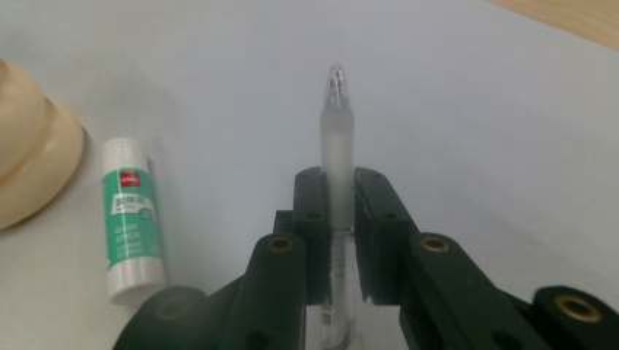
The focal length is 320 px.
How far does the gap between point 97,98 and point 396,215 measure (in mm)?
273

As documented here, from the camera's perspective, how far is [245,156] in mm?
202

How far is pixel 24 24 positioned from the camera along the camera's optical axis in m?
0.34

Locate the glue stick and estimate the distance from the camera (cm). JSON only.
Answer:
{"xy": [132, 219], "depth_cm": 16.3}

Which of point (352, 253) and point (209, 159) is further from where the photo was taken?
point (209, 159)

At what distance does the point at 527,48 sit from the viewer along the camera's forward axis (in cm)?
20.9

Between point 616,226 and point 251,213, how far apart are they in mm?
180

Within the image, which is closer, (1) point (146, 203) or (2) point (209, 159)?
(1) point (146, 203)

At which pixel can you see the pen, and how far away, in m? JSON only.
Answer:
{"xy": [336, 137], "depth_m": 0.084}

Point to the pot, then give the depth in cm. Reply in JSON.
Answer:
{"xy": [28, 168], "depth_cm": 18.3}

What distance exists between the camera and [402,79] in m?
0.21

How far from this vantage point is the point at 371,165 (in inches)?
7.28

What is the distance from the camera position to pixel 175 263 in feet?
0.57

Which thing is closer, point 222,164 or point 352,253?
point 352,253

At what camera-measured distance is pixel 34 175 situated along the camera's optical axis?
0.610 feet

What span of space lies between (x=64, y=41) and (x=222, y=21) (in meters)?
0.16

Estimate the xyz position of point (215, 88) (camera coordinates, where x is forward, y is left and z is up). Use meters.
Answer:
(0.238, 0.070, 0.065)

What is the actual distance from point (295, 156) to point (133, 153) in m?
0.10

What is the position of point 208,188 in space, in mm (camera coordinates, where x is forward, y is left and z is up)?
(194, 62, -9)

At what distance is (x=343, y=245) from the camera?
0.286 feet
